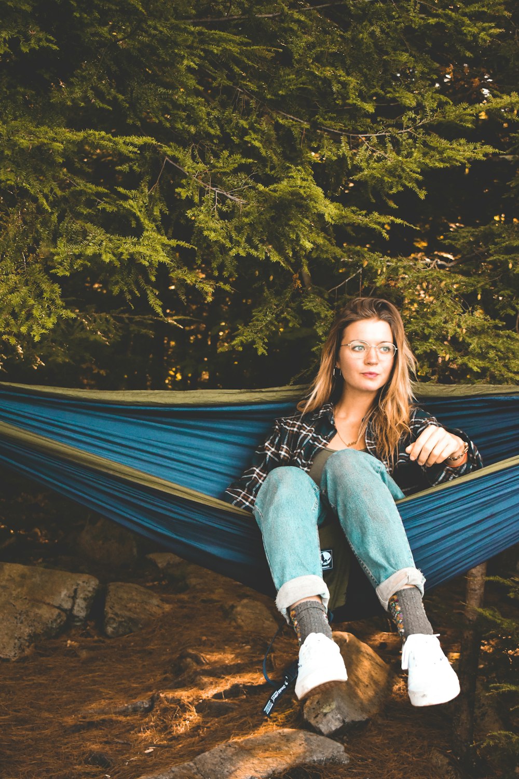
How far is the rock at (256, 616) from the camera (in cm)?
305.9
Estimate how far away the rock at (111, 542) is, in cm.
358.8
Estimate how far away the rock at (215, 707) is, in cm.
239.3
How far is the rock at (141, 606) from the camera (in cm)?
309.0
